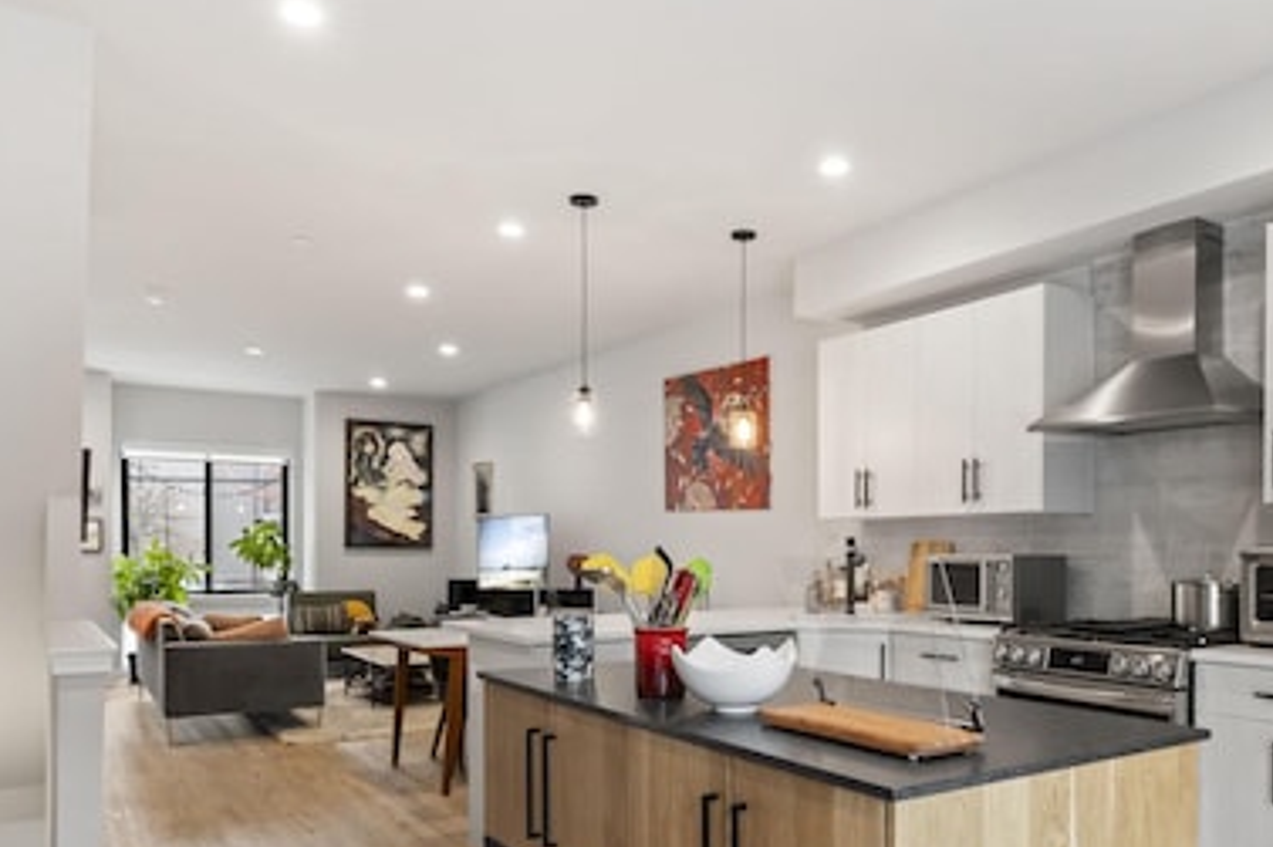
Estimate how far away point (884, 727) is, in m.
1.819
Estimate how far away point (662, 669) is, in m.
2.379
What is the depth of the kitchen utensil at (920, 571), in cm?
513.7
